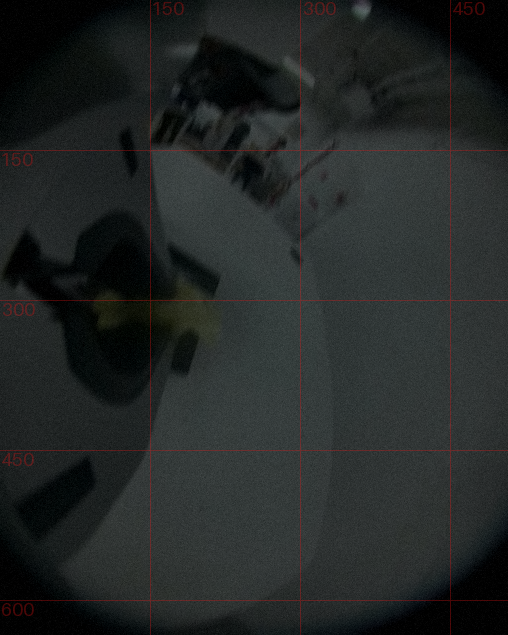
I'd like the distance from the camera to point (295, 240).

1215 mm.

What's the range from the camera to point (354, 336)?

532 mm.

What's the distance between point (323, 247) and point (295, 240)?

391 mm.

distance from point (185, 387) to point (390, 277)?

774 mm.

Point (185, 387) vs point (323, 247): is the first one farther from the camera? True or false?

False.

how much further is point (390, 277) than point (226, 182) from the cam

146 mm.

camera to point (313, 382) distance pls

257 mm.

